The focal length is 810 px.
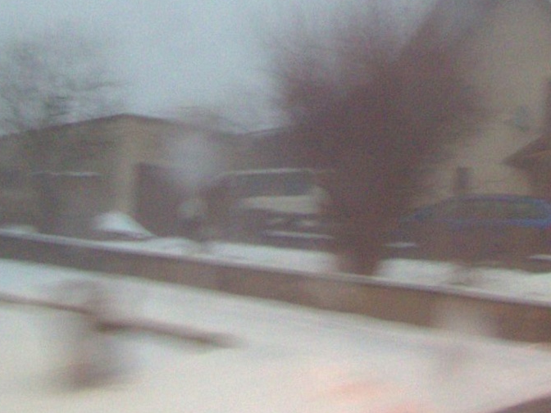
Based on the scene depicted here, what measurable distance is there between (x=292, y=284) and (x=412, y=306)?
4.98 feet

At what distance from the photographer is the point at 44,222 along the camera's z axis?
13508mm

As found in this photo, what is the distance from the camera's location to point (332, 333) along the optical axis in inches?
290

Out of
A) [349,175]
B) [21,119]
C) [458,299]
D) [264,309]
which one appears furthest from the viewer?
[21,119]

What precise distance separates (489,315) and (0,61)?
8.98 metres

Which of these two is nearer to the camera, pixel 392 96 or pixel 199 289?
pixel 392 96

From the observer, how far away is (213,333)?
7.26 meters

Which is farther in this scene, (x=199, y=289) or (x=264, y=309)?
(x=199, y=289)

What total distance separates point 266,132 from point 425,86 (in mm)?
3140

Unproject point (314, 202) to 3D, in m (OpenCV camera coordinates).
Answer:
(0.45, -0.04, 9.78)

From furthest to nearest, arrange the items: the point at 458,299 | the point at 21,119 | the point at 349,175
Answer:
1. the point at 21,119
2. the point at 349,175
3. the point at 458,299

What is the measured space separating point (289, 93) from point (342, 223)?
167cm

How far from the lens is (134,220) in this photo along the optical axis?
807 inches

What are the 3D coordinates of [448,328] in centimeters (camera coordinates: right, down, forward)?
(173, 119, 833)

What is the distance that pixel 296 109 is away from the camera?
990 cm

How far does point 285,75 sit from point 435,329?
3.60m

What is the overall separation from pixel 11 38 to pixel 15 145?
169cm

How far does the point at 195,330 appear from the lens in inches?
284

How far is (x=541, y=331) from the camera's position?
787cm

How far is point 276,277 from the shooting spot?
9.65m

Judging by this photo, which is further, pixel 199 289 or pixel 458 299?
pixel 199 289

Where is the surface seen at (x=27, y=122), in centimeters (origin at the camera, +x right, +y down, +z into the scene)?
(-401, -131, 1290)

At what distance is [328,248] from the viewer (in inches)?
383
